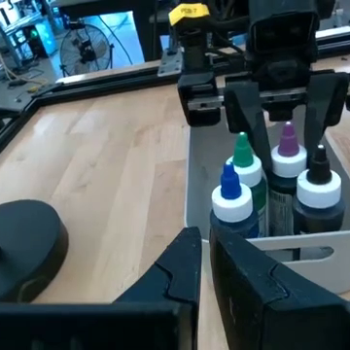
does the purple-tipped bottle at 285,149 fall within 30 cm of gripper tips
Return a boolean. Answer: True
